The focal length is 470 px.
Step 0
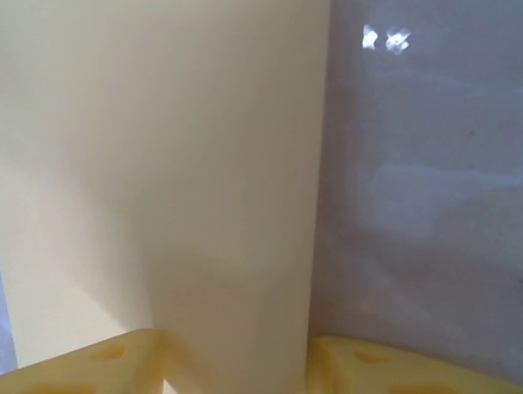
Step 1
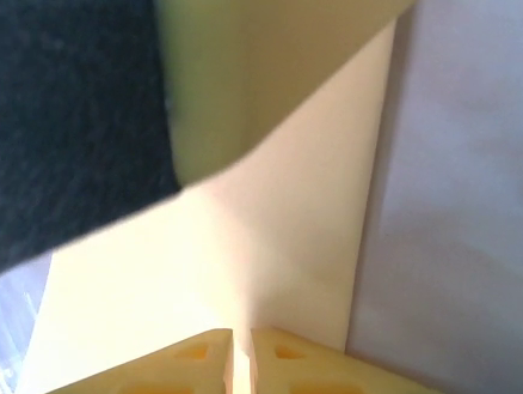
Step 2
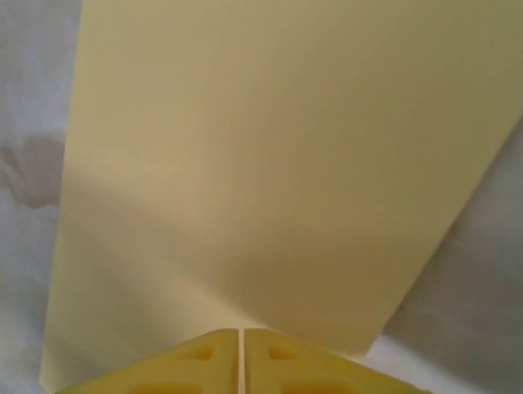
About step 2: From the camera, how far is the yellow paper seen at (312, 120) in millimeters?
94
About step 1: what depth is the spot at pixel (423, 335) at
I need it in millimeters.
73
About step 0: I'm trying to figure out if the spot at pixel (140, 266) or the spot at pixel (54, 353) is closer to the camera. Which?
spot at pixel (140, 266)
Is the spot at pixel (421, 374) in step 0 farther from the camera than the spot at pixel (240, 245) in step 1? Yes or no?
no
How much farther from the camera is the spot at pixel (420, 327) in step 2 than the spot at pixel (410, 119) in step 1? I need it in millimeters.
29
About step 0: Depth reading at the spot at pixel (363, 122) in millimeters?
72
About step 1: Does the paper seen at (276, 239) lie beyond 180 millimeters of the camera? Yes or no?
no
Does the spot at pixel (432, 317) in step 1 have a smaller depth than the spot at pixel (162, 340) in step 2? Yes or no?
yes
